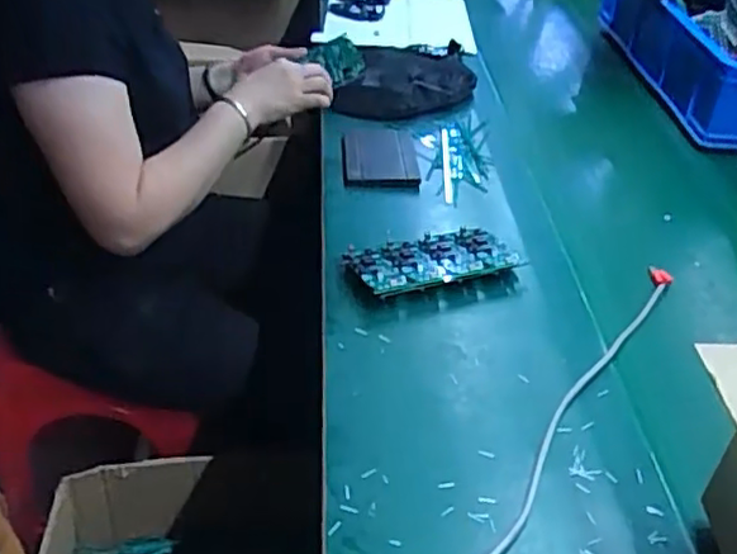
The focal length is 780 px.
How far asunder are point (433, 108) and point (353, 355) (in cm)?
63.8

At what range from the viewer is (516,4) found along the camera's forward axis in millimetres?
2723

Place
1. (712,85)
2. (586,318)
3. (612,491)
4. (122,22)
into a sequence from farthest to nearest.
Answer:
(712,85)
(122,22)
(586,318)
(612,491)

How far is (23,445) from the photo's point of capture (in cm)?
113.4

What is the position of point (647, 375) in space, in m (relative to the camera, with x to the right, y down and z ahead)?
(0.303, 0.108, 0.825)

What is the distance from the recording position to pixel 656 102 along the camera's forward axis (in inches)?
57.57

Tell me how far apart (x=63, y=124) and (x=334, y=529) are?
20.73 inches

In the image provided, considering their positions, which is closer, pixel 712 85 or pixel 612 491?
pixel 612 491

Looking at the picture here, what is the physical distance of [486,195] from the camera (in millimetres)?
1073

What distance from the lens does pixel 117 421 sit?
1.13 metres

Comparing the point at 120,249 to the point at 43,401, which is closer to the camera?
the point at 120,249

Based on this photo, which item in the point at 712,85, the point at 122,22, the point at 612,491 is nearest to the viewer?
the point at 612,491

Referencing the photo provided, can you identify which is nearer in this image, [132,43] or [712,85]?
[132,43]

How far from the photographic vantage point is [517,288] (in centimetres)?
91.0

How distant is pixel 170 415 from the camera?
1.12 metres

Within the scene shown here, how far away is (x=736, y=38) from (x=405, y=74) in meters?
0.56

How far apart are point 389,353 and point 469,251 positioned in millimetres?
189

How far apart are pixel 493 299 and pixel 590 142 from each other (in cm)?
73.1

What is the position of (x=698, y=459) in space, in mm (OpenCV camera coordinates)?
(346, 191, 787)

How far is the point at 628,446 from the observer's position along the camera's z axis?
27.66 inches

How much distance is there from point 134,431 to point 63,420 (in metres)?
0.10

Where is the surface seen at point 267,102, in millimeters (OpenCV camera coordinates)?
(-120, -210, 990)

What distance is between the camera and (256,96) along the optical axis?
97.5cm
